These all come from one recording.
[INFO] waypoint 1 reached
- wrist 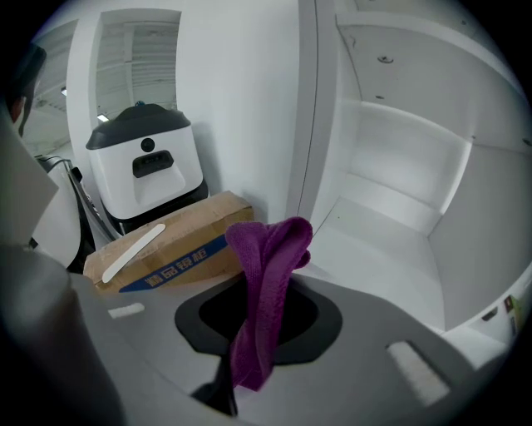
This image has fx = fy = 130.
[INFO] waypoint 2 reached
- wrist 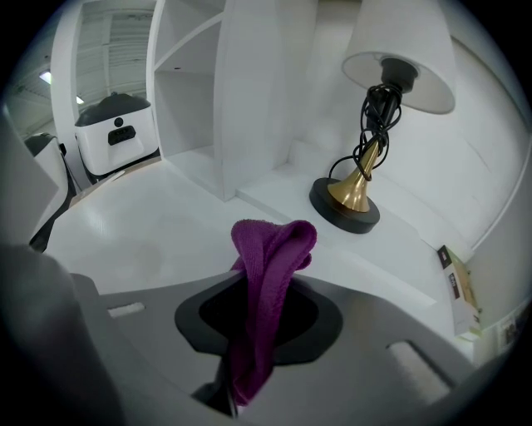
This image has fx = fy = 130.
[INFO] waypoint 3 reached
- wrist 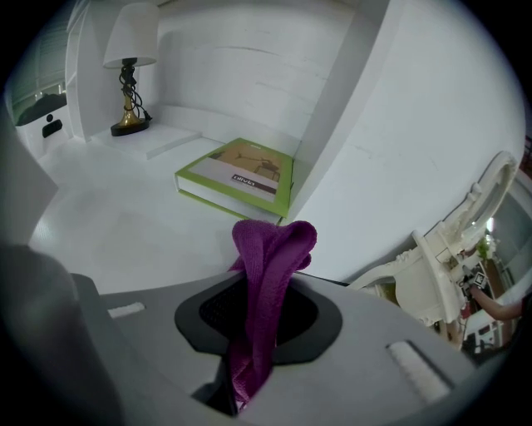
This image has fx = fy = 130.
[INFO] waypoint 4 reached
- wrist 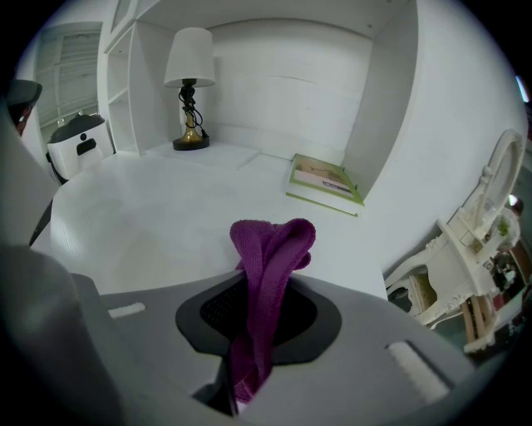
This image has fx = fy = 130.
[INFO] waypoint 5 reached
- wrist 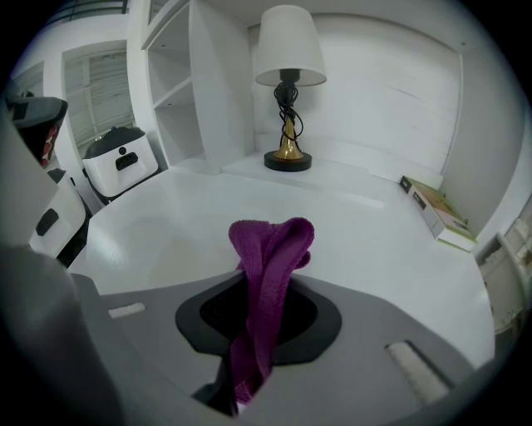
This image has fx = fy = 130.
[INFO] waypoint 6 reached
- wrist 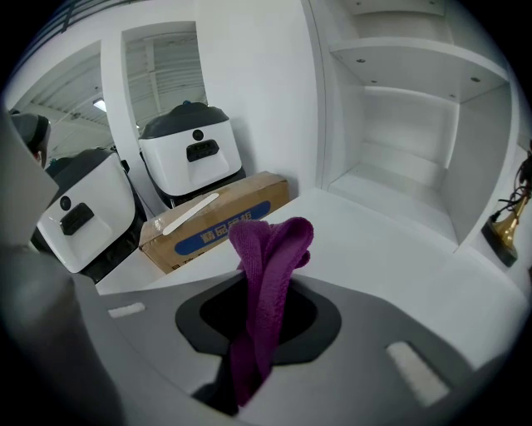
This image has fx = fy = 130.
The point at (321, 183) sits 238 millimetres from the camera.
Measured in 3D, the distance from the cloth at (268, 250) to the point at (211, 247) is 413 millimetres.
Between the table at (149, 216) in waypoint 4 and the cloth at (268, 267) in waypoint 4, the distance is 194 millimetres.
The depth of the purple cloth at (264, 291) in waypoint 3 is 79 millimetres.
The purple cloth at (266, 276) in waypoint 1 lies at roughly 78 millimetres from the camera.
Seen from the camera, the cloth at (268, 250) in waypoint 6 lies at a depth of 94 millimetres.
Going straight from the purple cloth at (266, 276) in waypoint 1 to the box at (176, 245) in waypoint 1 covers 323 millimetres.
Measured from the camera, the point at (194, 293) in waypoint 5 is 60 millimetres away.
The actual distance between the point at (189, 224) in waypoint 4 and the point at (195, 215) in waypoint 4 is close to 20 millimetres.
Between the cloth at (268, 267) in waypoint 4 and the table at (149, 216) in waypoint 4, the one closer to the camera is the cloth.
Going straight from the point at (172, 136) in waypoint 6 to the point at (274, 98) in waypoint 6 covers 485 millimetres.
